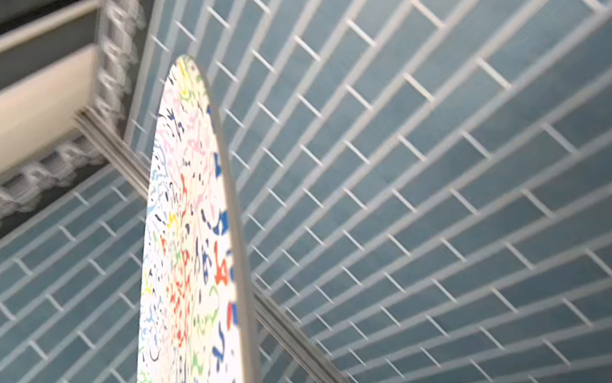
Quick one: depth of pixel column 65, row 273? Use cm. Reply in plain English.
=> Pixel column 65, row 273 has a depth from the camera of 78 cm.
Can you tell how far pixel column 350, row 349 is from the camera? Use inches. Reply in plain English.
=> In this image, the depth of pixel column 350, row 349 is roughly 35 in.
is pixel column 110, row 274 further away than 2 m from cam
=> No
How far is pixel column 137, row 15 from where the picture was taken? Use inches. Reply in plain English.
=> The distance from the camera to pixel column 137, row 15 is 27 in.
